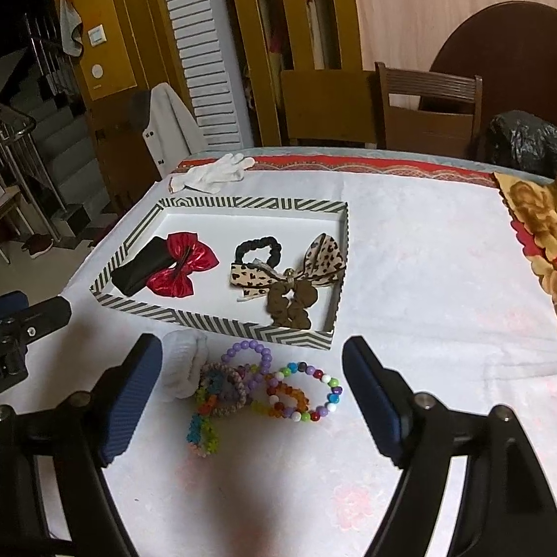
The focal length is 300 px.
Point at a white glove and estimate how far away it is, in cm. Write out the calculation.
Position in the image: (214, 171)
Edges: (170, 192), (254, 161)
Size in the image = √((254 − 170)² + (192 − 161)²) = 90 px
True size ≈ 19.5 cm
Depth = focal length × true size ÷ size in the image = 300 × 19.5 ÷ 90 = 65.0 cm
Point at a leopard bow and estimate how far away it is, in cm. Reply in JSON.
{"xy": [312, 264], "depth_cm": 34.4}
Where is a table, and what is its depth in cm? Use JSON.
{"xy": [434, 278], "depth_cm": 33.9}
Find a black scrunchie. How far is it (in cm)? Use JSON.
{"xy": [257, 244], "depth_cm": 43.0}
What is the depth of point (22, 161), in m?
1.791
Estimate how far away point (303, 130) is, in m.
1.040
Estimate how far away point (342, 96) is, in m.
0.899
